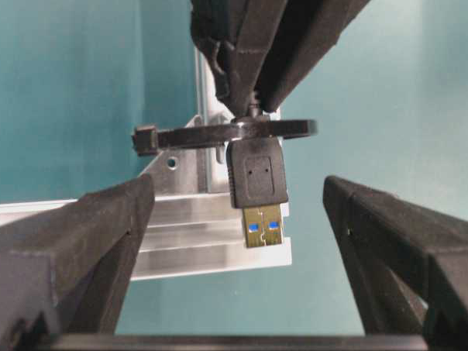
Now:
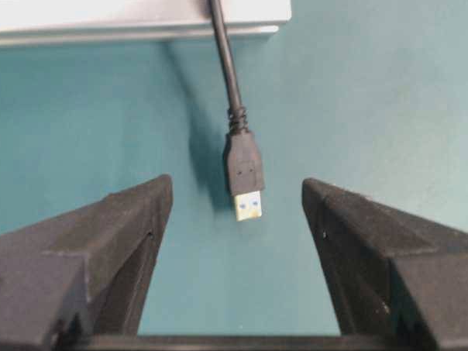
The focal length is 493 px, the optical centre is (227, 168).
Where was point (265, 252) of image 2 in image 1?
out of view
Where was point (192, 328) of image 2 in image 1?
out of view
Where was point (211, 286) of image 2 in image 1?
out of view
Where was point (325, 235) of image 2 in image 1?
on the gripper
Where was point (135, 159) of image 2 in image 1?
out of view
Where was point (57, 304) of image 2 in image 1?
on the gripper
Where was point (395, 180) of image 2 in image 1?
out of view
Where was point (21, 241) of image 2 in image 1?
on the gripper
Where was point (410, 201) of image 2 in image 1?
out of view
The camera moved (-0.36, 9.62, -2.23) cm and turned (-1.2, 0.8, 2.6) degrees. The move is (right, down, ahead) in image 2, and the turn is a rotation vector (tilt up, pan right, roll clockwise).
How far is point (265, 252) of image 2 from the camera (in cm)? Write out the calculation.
In image 1: out of view, so can't triangulate
Estimated depth: about 24.1 cm
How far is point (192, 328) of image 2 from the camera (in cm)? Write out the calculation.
In image 1: out of view, so can't triangulate
Estimated depth: about 23.4 cm
